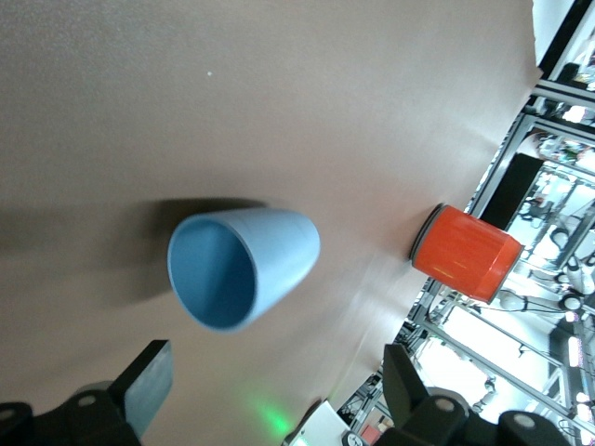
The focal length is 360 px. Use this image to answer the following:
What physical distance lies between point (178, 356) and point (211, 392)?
0.111 metres

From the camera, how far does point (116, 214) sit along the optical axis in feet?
0.647

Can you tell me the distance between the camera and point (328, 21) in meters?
0.259

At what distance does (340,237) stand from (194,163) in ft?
0.927

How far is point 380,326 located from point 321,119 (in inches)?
33.58

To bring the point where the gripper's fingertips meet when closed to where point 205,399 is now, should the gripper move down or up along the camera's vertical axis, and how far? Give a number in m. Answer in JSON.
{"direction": "down", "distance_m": 0.127}

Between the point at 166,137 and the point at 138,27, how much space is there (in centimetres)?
5.6

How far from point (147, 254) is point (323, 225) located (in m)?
0.224

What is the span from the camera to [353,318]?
29.30 inches

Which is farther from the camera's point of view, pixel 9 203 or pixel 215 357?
pixel 215 357

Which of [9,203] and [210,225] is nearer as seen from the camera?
[9,203]

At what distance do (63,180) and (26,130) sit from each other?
0.090ft

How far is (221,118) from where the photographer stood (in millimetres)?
225

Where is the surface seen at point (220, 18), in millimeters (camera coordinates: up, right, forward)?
(111, -42, 190)

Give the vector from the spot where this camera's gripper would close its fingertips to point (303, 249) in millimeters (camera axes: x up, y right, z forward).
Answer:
(46, 13, 100)

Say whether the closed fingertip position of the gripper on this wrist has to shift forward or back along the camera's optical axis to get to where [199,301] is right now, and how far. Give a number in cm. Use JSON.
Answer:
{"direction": "forward", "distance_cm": 7.6}

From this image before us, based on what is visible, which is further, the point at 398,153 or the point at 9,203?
the point at 398,153

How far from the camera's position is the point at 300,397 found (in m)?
0.718

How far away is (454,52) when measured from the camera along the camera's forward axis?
47.5 cm

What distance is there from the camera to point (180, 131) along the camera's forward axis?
20.5cm

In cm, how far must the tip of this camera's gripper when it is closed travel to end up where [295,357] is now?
42.6

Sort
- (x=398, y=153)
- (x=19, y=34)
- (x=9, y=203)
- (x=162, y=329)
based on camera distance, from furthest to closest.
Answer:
1. (x=398, y=153)
2. (x=162, y=329)
3. (x=9, y=203)
4. (x=19, y=34)

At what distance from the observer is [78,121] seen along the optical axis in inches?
6.28

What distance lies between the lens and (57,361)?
0.694ft

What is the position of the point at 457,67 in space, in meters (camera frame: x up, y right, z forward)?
(0.228, 0.224, 0.510)

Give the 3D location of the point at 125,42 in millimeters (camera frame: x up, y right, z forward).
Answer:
(82, -78, 159)

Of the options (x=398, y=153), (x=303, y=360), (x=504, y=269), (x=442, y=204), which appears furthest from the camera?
(x=442, y=204)
